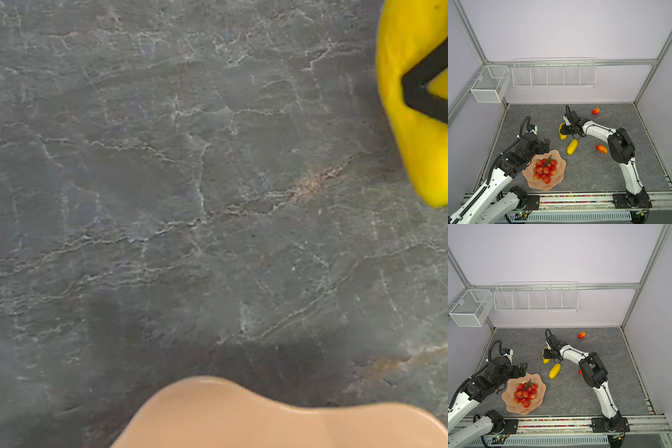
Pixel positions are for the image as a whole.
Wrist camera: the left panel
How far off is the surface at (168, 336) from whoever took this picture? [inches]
13

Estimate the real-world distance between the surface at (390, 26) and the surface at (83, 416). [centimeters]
23

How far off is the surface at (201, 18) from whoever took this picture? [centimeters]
38

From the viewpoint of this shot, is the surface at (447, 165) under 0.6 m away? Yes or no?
Yes

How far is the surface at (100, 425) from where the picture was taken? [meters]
0.31

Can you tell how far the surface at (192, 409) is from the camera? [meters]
0.25

